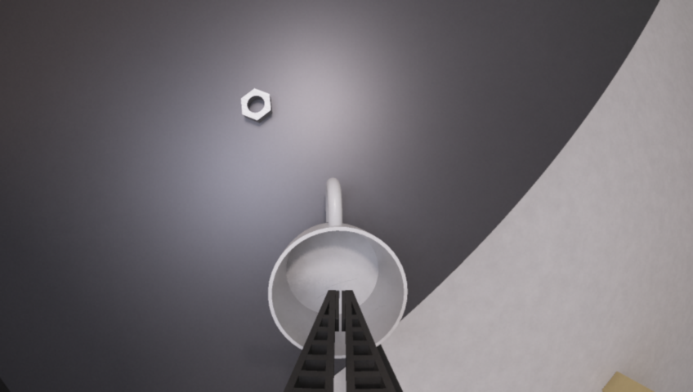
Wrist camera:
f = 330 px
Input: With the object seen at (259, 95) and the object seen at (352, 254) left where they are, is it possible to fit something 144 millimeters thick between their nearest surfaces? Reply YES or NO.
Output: NO
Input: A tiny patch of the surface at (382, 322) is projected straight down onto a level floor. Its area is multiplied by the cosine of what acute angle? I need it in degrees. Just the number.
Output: 89
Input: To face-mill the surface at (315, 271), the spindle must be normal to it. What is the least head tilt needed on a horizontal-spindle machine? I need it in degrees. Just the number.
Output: 90
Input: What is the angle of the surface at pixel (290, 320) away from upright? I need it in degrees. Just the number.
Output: 2
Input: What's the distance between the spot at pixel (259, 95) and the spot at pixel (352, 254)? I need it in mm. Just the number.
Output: 166
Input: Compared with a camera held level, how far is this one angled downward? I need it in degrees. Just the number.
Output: 85
